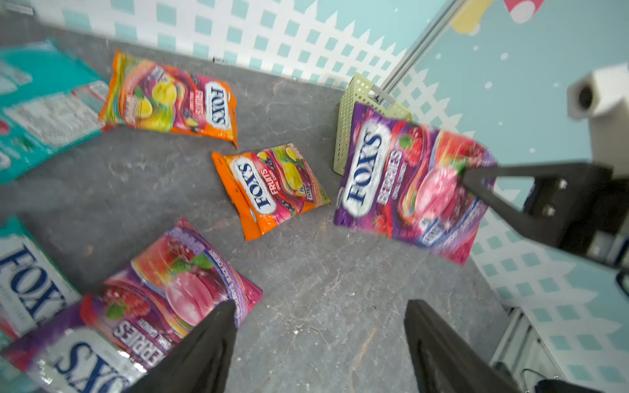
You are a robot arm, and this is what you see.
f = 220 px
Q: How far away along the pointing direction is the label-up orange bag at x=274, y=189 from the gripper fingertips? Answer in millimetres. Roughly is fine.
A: 255
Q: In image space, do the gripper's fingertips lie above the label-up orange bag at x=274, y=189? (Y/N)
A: N.
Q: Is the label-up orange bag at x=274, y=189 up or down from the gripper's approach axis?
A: down
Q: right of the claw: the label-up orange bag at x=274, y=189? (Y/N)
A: N.
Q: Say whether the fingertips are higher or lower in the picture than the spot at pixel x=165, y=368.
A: Higher.
